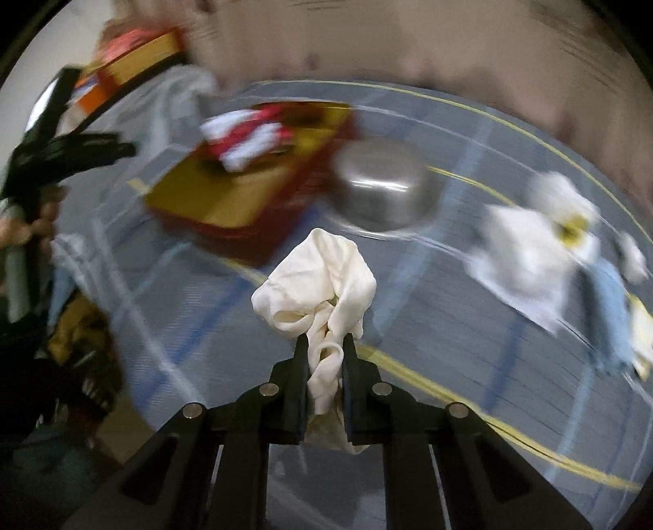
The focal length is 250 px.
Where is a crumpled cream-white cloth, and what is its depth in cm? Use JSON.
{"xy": [316, 285], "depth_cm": 11.0}
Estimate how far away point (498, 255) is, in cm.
16.9
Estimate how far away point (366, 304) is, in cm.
11.2
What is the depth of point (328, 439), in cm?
9.3
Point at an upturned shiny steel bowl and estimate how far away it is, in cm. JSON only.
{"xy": [384, 192], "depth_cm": 19.2}
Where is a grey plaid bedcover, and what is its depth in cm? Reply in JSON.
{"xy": [429, 338], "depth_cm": 15.9}
